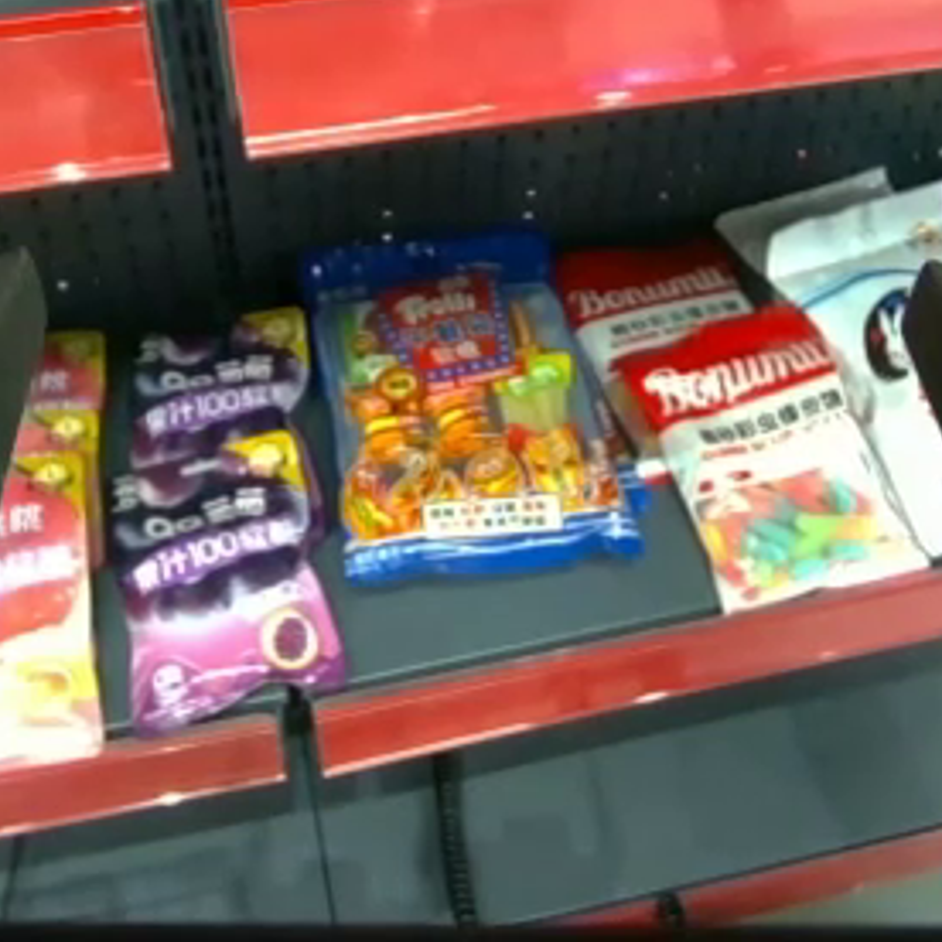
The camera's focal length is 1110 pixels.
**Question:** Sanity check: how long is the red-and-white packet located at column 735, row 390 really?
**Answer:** Around 16.5 cm, longest side.

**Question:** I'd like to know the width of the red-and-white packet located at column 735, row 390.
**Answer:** About 11.2 cm, judging by the image.

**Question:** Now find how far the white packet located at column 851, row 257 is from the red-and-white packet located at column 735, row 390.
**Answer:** Estimated: 13.5 cm.

